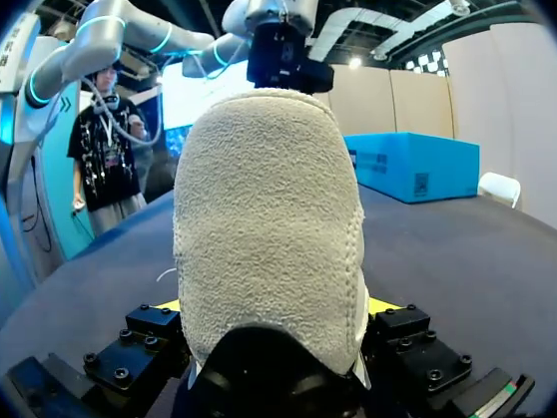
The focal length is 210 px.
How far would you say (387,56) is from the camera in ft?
10.87

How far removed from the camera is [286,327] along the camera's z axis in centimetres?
5.1

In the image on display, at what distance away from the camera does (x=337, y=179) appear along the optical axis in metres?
0.06

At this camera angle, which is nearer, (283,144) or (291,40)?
(283,144)

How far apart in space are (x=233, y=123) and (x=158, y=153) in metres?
2.32

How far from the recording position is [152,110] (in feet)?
6.09

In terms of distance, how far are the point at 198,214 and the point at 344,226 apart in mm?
45

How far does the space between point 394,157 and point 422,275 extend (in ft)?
1.01

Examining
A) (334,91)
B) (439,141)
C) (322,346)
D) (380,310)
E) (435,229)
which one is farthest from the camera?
(334,91)

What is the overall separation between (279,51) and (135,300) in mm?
306

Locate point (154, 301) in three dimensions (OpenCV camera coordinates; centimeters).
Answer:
(-11.1, 8.1, 15.1)

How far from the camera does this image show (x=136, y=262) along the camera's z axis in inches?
8.64

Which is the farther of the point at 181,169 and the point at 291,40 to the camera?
the point at 291,40

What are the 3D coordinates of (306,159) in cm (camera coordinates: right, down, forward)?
(0.8, -1.5, 6.1)

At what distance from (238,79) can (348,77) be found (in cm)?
127.8

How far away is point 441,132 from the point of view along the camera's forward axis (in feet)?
6.19

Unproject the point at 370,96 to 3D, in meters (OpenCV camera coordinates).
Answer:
(1.061, -1.320, 2.018)

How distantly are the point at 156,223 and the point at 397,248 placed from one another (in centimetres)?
41.5

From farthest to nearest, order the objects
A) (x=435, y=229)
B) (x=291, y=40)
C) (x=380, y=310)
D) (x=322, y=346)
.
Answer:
(x=435, y=229), (x=291, y=40), (x=380, y=310), (x=322, y=346)

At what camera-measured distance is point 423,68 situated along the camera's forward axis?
8.711ft

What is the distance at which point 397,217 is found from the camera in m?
0.29

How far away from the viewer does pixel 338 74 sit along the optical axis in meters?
1.98

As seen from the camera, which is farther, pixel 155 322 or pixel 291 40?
pixel 291 40
